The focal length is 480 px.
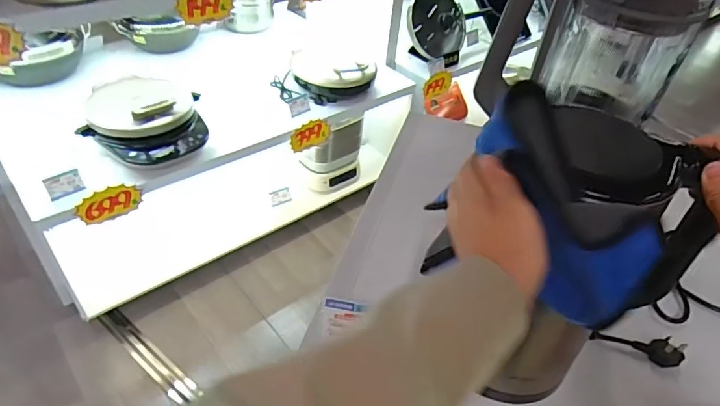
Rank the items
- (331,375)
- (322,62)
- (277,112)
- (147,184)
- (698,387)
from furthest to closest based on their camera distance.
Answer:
1. (322,62)
2. (277,112)
3. (147,184)
4. (698,387)
5. (331,375)

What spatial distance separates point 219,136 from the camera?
4.982 ft

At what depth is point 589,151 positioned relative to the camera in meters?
0.373

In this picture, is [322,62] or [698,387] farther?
[322,62]

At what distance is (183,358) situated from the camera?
1.710 m

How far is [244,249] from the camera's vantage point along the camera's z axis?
1.866 m

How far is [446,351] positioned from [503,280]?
0.064 m

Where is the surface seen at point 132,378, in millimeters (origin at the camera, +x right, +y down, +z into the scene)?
(-766, 591, 1607)

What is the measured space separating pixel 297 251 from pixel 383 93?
70.9 centimetres

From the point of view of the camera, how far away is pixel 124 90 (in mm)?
1374

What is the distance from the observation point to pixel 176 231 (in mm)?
1675

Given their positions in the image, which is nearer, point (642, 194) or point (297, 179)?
point (642, 194)

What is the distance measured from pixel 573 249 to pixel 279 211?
5.420 feet

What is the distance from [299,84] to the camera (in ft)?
5.768

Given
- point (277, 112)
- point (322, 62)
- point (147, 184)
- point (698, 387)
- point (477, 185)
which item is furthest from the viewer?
point (322, 62)

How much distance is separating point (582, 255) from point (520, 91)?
12.2cm

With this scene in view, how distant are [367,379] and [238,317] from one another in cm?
160.9

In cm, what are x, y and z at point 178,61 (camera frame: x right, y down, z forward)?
(-78.1, -60.8, 205.6)

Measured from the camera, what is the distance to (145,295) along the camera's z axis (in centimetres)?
163.1

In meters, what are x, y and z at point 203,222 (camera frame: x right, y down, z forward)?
(-0.572, 0.073, 1.750)

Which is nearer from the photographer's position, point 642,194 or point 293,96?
point 642,194

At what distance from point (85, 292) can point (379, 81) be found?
1.263 m

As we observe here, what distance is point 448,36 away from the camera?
6.684ft
